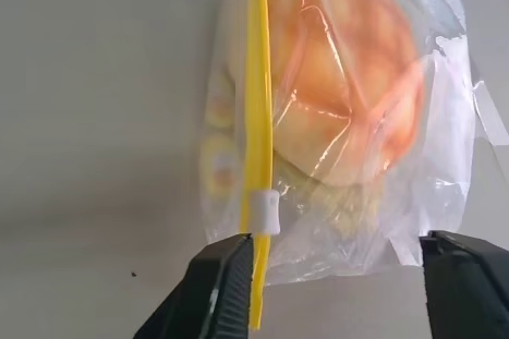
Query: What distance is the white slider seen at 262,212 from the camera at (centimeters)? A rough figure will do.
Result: 11 cm.
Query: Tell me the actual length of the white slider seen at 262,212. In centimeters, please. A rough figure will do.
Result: Maybe 1 cm.
